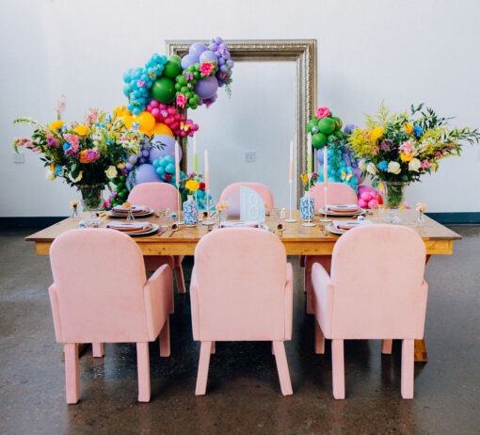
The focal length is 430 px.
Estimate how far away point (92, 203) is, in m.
2.268
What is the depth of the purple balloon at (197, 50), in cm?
408.2
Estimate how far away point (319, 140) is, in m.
4.312
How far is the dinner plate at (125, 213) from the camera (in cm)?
253.9
